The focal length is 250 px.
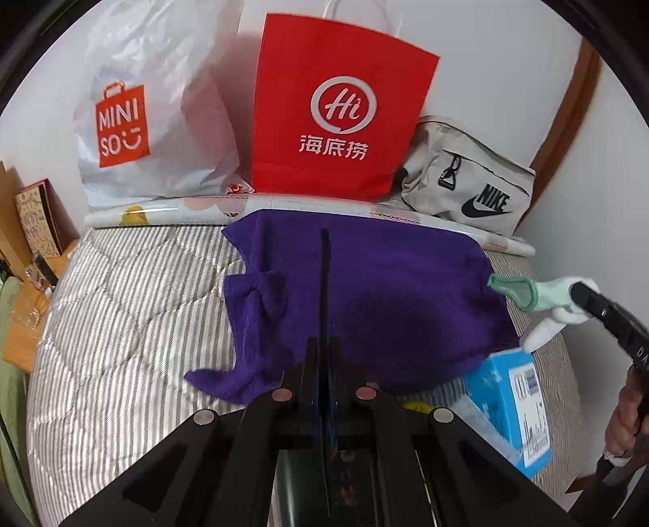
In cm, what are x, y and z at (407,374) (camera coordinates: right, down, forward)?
(8.5, 9.1, 22.2)

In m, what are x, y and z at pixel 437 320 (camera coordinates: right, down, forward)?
(0.144, 0.048, 0.281)

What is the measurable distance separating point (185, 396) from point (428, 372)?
9.13 inches

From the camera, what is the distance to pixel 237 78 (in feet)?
0.79

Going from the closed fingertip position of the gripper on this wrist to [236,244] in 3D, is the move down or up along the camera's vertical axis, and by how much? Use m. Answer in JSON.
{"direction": "up", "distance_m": 0.077}

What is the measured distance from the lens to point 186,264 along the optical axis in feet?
0.86

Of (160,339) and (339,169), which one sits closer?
(160,339)

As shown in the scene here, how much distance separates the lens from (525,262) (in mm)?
446

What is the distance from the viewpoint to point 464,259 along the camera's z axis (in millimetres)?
344

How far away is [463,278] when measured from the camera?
0.33 m

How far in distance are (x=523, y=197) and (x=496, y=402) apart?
442 mm

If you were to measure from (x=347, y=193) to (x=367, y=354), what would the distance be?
0.830ft

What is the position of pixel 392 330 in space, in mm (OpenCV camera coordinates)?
(78, 54, 261)

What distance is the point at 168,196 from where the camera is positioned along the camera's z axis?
0.864ft

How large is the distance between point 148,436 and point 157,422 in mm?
19

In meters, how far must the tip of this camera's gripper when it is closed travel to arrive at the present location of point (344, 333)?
0.12

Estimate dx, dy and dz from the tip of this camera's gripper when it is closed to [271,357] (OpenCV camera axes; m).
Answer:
(-0.038, 0.025, 0.055)

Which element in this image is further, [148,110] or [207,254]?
[207,254]

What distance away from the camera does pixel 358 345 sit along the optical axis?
242 mm

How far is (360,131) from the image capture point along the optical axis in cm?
29.3

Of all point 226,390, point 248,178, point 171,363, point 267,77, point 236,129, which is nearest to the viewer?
point 226,390

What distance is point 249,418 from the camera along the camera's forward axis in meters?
0.06

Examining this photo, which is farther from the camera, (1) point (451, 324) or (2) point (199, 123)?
(1) point (451, 324)

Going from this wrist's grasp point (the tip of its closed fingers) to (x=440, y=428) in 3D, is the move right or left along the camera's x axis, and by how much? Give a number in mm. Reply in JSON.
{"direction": "right", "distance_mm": 35}

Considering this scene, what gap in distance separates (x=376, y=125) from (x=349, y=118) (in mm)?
40

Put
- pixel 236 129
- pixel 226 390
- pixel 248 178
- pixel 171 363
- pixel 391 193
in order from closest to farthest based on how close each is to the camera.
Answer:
pixel 226 390 → pixel 171 363 → pixel 236 129 → pixel 248 178 → pixel 391 193

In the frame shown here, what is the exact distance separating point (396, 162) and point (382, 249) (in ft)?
0.48
